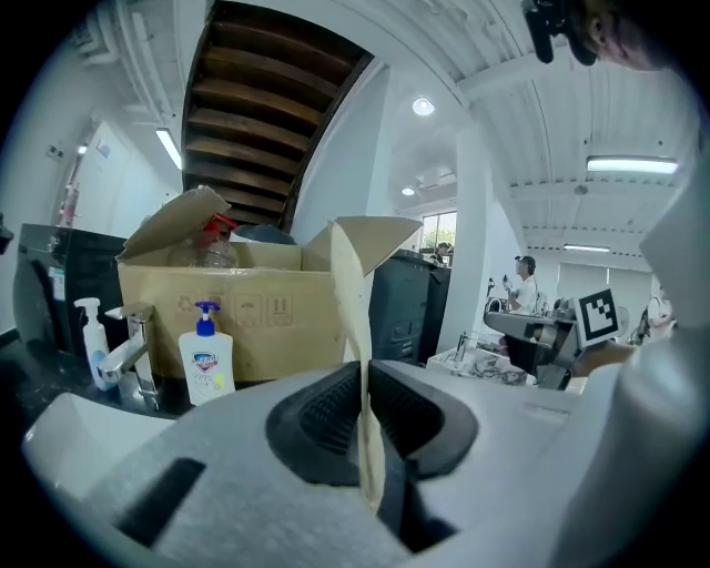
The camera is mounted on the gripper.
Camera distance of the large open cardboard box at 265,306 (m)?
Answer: About 0.294 metres
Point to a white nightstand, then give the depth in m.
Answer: Not in the image
